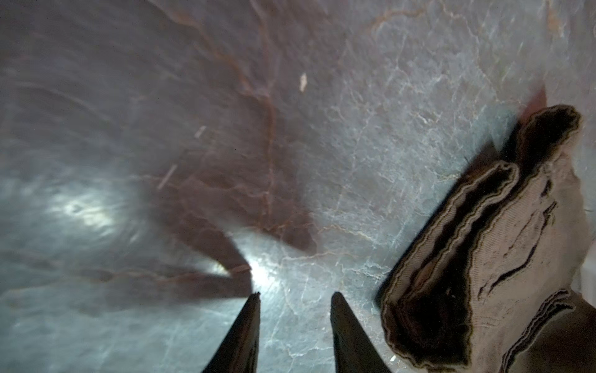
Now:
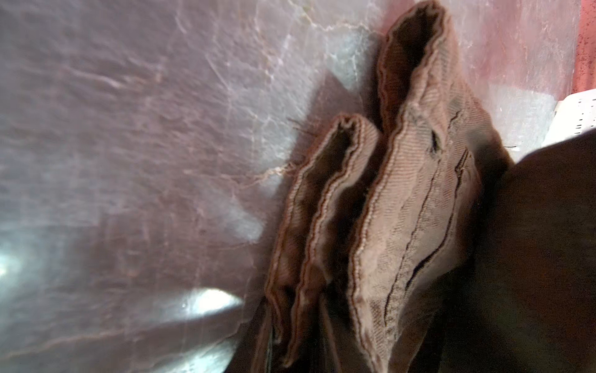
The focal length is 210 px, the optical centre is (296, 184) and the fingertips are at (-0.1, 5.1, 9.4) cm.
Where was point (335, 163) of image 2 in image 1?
[491, 187]
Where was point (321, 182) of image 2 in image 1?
[478, 196]
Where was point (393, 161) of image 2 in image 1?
[526, 191]
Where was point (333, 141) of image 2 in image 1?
[492, 174]
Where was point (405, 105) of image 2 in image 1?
[542, 163]
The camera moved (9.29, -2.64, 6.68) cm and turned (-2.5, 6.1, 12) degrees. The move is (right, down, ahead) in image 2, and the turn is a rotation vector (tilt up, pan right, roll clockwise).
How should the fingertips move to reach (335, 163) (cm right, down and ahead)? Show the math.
Same point in image 1: (491, 187)
Lens distortion: small
Without the rotation = (491, 187) rotated by (2.5, -6.1, -12) degrees = (450, 143)
Shift in x = 450 - 335 = 115 px
Pixels from centre = 450 - 296 = 154 px
Depth = (focal length * move right - pixels from centre * move ahead) / shift = (210 * 9.29 - 154 * 6.68) / 115 = (1950.9 - 1028.72) / 115 = 922.18 / 115 = 8.0 cm
Right of the camera = (x - centre x) * depth / focal length = (335 - 296) * 8.0 / 210 = 1.5 cm
Down from the camera = (y - centre y) * depth / focal length = (163 - 184) * 8.0 / 210 = -0.8 cm
Offset = (right, down, depth) - fingertips = (1.5, -0.8, 8.0) - (-0.1, 5.1, 9.4) = (1.6, -5.9, -1.4) cm
Between the fingers? no
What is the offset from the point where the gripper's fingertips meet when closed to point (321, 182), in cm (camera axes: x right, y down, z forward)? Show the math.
Same point in image 1: (478, 196)
Lens distortion: small
Without the rotation = (478, 196) rotated by (2.5, -6.1, -12) degrees = (440, 153)
Shift in x = 440 - 321 = 119 px
Pixels from centre = 440 - 296 = 144 px
Depth = (focal length * move right - pixels from centre * move ahead) / shift = (210 * 9.29 - 144 * 6.68) / 119 = (1950.9 - 961.92) / 119 = 988.98 / 119 = 8.3 cm
Right of the camera = (x - centre x) * depth / focal length = (321 - 296) * 8.3 / 210 = 1.0 cm
Down from the camera = (y - centre y) * depth / focal length = (182 - 184) * 8.3 / 210 = -0.1 cm
Offset = (right, down, depth) - fingertips = (1.0, -0.1, 8.3) - (-0.1, 5.1, 9.4) = (1.1, -5.2, -1.1) cm
Between the fingers? no
